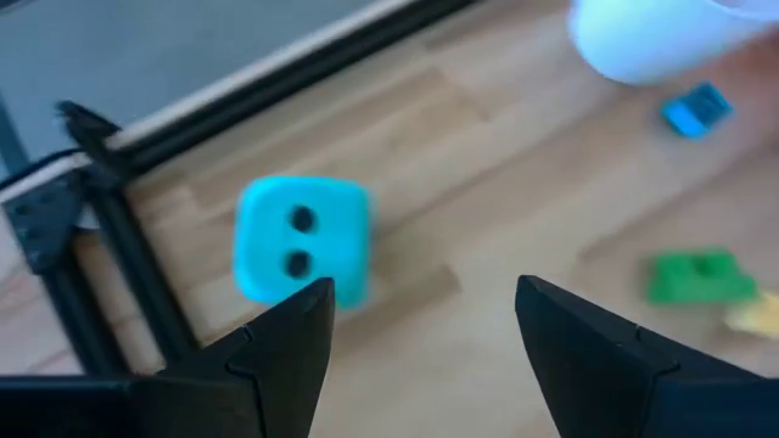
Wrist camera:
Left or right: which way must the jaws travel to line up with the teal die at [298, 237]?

left

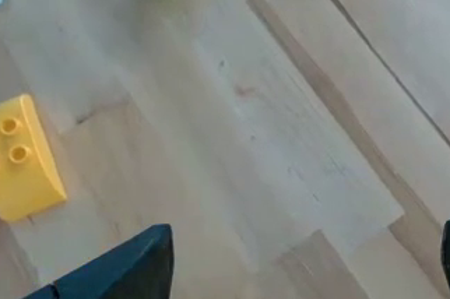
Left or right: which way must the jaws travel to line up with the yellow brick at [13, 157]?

left

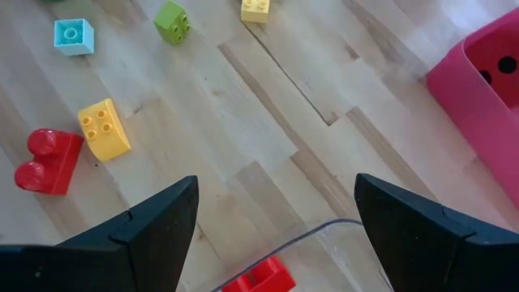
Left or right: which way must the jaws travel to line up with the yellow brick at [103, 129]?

left

